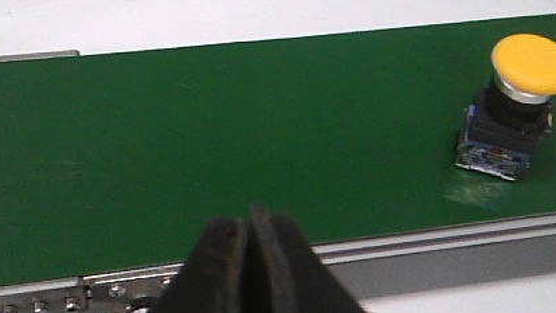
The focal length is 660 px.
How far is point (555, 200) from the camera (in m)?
0.347
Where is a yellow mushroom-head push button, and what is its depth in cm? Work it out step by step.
Pixel: (506, 118)
Edges: (485, 172), (546, 37)
Size in the image = sqrt((546 - 485)**2 + (172 - 37)**2) = 148 px
Actual size ~ 7.7 cm
Distance = focal length * actual size / size in the image = 660 * 7.7 / 148 = 34.3 cm
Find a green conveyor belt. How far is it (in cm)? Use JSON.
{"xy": [89, 164], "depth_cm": 35.3}
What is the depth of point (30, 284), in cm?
30.6
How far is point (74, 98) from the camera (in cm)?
38.3
